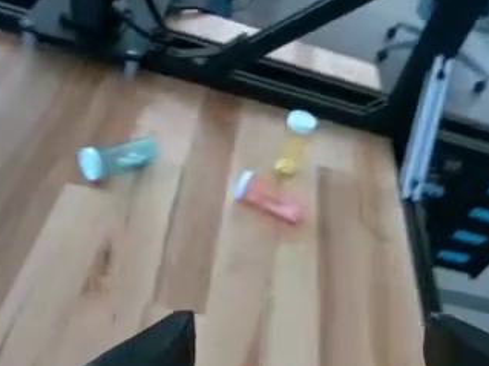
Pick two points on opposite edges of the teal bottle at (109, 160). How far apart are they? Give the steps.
Physical size ≈ 6.6 cm
Opposite edges: (78, 166), (155, 153)
Size in the image = sqrt((155 - 78)^2 + (166 - 153)^2) = 78 px
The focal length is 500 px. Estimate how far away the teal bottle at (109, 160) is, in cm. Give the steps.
Depth = focal length * physical size / size in the image = 500 * 6.6 / 78 = 42.3 cm
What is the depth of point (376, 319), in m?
0.400
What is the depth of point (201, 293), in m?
0.369
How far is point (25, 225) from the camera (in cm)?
36.3
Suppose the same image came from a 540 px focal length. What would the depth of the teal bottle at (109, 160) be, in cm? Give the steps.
Depth = focal length * physical size / size in the image = 540 * 6.6 / 78 = 45.7 cm
